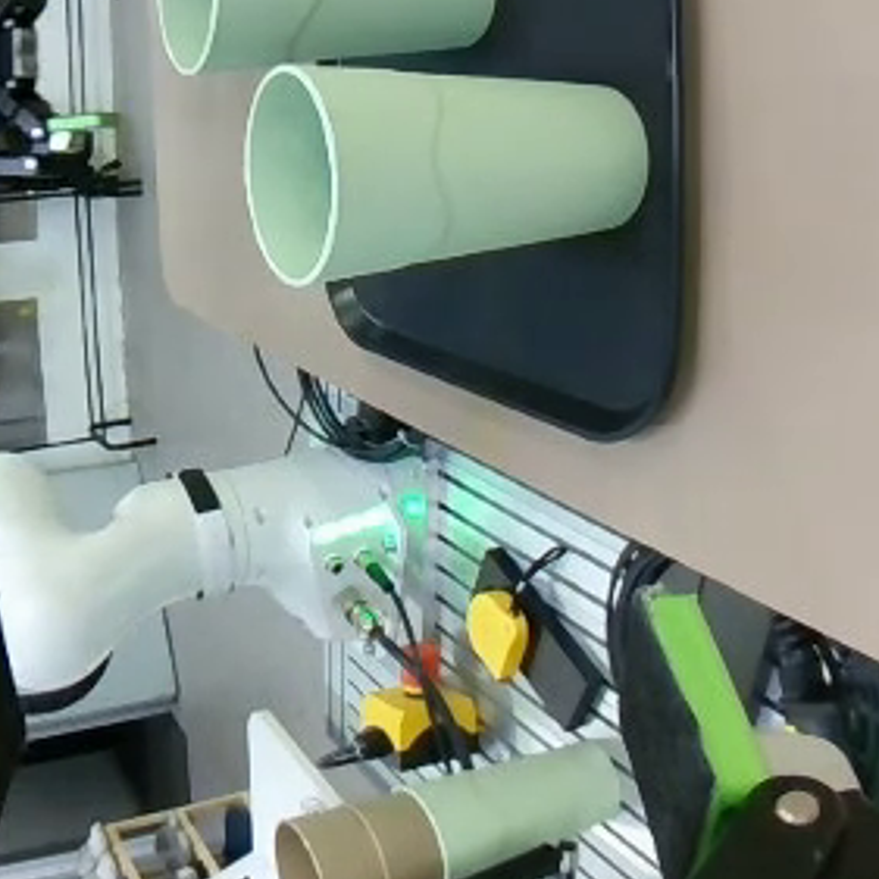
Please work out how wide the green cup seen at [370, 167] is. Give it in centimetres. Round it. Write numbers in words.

seven centimetres

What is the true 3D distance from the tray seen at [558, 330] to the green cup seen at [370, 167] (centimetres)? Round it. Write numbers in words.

nineteen centimetres

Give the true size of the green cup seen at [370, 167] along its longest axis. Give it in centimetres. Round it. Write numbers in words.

seventeen centimetres

